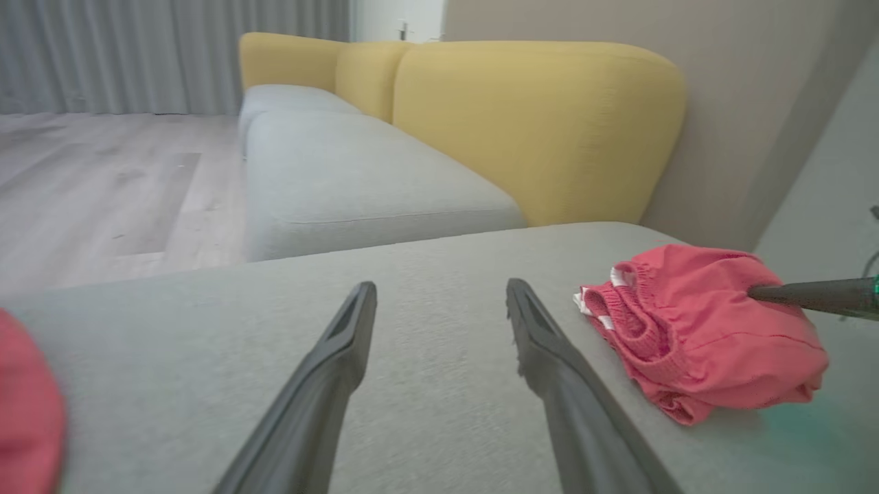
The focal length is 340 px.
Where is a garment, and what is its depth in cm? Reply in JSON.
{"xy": [718, 348], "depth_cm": 23.0}
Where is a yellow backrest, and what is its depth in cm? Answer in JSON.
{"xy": [553, 114], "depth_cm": 72.0}
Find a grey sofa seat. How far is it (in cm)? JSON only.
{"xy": [355, 187], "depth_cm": 65.0}
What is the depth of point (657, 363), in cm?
22.9
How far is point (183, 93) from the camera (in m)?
2.79
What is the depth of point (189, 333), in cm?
25.5
